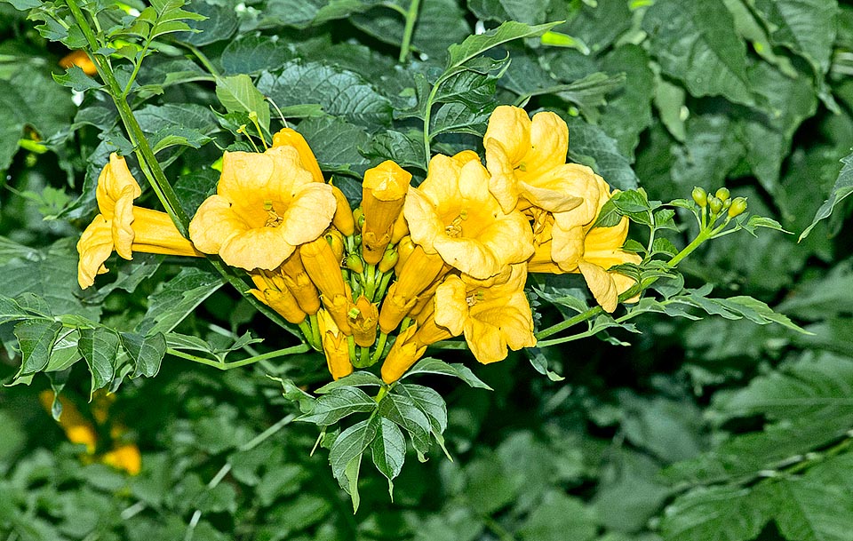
<question>What's the actual width across the yellow trumpet flower near (123,226)? Roughly is fine.</question>
<answer>The yellow trumpet flower near (123,226) is approximately 0.05 m in width.</answer>
<question>Could you tell me how far apart the yellow trumpet flower near (123,226) and the green leaf near (327,92) really are? Roughly is fine.</question>
<answer>A straight line from the yellow trumpet flower near (123,226) to the green leaf near (327,92) would be 0.12 m long.</answer>
<question>distance from camera to the yellow trumpet flower near (123,226)? Roughly is fine.</question>
<answer>The yellow trumpet flower near (123,226) has a depth from the camera of 0.44 m.</answer>
